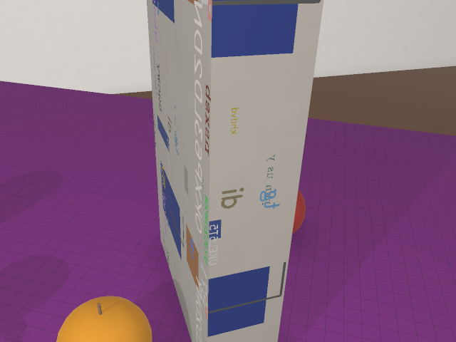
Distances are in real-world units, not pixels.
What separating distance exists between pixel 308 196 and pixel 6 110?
0.600m

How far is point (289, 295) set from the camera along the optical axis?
16.71 inches

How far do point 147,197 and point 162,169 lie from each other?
6.74 inches

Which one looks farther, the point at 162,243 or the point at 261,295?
the point at 162,243

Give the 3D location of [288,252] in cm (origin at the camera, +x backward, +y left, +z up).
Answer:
(-28.5, -4.0, -5.5)

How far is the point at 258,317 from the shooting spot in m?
0.309

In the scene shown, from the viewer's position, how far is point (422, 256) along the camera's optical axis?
48.3cm

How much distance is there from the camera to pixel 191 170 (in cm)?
28.0

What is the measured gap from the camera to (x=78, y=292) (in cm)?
41.9

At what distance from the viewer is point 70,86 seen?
3004mm

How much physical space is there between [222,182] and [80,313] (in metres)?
0.165

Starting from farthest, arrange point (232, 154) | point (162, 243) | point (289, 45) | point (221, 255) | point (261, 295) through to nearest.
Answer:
1. point (162, 243)
2. point (261, 295)
3. point (221, 255)
4. point (232, 154)
5. point (289, 45)

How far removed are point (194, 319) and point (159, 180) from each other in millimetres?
150

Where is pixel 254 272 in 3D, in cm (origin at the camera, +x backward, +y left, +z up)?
(-28.4, -1.7, -6.8)

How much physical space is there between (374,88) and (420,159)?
2951 mm

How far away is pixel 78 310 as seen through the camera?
0.322 m

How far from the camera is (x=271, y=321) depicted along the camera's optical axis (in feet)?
1.036

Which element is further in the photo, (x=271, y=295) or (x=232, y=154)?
(x=271, y=295)

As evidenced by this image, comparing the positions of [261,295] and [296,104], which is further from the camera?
[261,295]

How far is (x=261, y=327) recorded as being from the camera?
1.035 feet

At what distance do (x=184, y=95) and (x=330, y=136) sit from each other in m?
0.530

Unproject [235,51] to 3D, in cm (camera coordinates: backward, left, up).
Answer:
(-20.5, -0.4, 5.8)

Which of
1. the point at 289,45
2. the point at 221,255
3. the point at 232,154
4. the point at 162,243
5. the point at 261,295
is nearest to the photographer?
the point at 289,45
